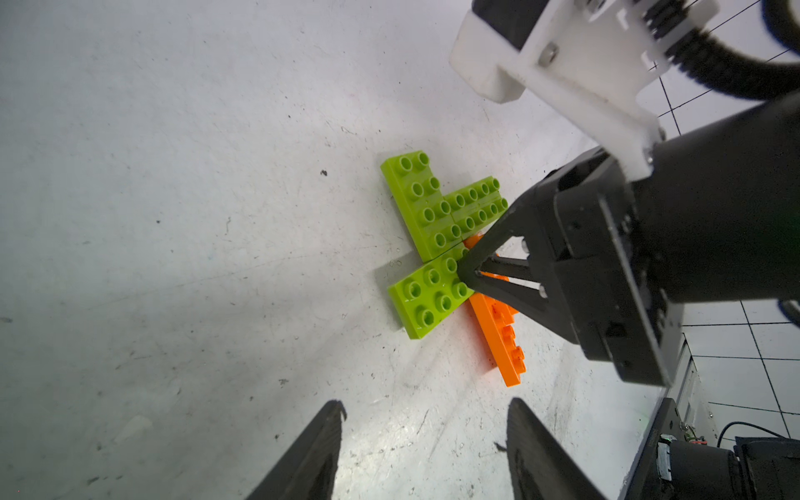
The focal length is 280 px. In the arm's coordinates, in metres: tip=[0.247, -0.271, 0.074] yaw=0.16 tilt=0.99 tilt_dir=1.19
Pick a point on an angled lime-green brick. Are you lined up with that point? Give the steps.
Angled lime-green brick: pixel (431, 292)
Spot straight below the gripper: (341, 392)
Offset right in the image ≈ 0.043 m
Offset up in the image ≈ 0.049 m
Image right, in the arm's axes = (cos(yaw), sin(yaw)) = (cos(0.16), sin(0.16)) = (0.987, 0.159)
Image up, in the arm's axes = (-sin(yaw), cos(yaw)) = (-0.159, 0.987)
Move = offset right × image right + offset up × image up = 0.043 × (0.987, 0.159) + 0.049 × (-0.159, 0.987) = (0.035, 0.055) m
Goal = tip + move = (0.247, -0.271) + (0.035, 0.055) = (0.282, -0.216) m
Length of the move = √(0.035² + 0.055²) = 0.065 m
Lined up (within 0.02 m)? 0.065 ≥ 0.02, so no
